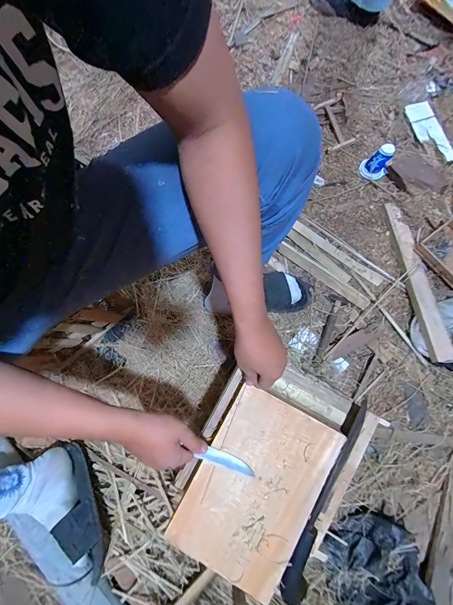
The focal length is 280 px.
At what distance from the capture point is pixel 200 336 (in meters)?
0.729

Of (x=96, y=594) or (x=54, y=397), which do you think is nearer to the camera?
(x=54, y=397)

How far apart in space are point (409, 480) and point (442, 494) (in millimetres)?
86

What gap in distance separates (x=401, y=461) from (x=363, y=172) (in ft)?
2.675

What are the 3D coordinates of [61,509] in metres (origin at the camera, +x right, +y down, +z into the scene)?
(-0.359, 0.450, 0.611)

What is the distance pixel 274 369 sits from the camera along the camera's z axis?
0.424 m

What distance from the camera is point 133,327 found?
76.3cm

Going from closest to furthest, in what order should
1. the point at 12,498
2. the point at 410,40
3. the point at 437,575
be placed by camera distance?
the point at 12,498 → the point at 437,575 → the point at 410,40

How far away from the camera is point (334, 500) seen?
0.495 metres

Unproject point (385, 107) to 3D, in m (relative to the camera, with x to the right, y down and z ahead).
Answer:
(0.508, -0.624, 0.866)

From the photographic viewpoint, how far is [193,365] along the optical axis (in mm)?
710

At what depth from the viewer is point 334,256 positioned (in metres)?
0.810

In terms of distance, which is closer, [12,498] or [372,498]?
[12,498]

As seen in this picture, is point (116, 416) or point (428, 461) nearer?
point (116, 416)

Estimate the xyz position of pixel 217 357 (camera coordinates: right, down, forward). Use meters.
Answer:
(-0.024, 0.140, 0.710)

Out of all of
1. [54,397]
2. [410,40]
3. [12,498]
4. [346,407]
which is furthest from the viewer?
[410,40]

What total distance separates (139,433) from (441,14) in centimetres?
157.9

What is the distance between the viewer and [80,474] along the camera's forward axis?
25.59 inches

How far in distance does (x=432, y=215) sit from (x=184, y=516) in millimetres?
944

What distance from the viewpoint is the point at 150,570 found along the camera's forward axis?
2.139 feet

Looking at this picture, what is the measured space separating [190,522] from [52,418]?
0.288 meters

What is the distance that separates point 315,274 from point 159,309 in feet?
1.502

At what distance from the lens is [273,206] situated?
378 millimetres
